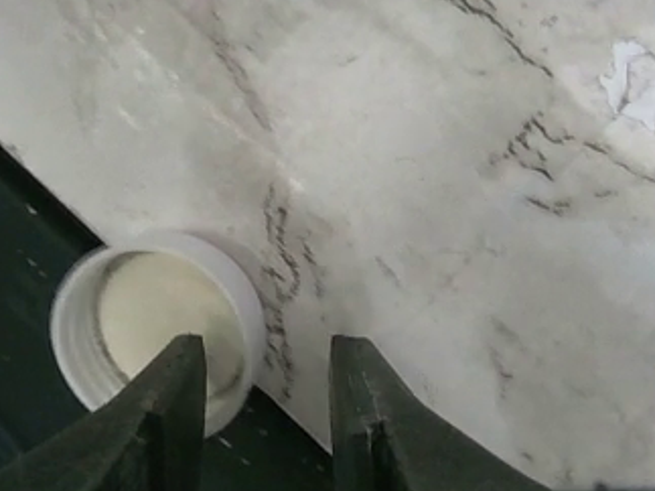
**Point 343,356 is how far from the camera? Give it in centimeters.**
12.8

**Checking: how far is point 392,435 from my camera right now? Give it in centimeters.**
9.4

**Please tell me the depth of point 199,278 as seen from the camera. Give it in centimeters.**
15.1

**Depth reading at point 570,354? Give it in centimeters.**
14.5

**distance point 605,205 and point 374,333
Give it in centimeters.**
4.7

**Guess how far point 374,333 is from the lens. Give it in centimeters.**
15.0

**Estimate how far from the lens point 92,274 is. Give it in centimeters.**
15.2

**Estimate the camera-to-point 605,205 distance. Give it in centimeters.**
13.8

